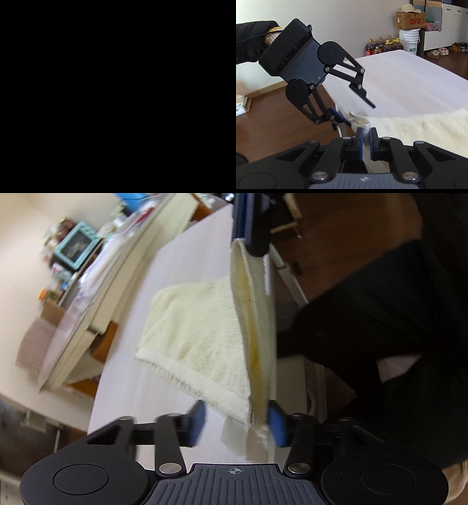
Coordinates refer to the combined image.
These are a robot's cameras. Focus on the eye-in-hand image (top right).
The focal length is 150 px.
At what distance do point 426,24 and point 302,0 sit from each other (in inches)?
67.64

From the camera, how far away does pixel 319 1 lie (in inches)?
59.65

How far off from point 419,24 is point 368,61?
5.855 feet

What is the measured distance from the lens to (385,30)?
6.633 feet

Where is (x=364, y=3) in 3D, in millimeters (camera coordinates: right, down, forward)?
(142, -1172, 1723)

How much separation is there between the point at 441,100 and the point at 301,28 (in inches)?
12.69

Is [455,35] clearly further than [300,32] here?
Yes

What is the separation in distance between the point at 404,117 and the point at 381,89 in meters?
0.113

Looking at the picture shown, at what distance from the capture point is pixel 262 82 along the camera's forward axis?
170.5cm

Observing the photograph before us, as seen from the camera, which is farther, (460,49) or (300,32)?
(460,49)

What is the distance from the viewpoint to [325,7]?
1585 mm

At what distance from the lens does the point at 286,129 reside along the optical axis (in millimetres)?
1224

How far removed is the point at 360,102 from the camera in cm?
34.4

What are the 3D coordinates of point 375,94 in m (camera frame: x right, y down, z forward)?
(0.056, 0.001, 0.363)

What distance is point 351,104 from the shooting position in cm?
34.2

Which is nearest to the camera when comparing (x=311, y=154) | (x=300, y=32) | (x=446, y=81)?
(x=311, y=154)

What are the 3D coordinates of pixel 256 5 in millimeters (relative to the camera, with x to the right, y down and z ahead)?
(-1077, -965, 1231)

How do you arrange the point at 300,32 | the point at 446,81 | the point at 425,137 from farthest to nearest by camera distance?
the point at 446,81, the point at 425,137, the point at 300,32

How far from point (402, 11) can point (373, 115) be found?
206.7 cm

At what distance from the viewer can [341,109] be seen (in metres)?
0.332

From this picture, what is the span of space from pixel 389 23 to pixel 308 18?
1.148 meters

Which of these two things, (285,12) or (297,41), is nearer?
(297,41)

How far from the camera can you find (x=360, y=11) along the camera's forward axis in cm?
176.0
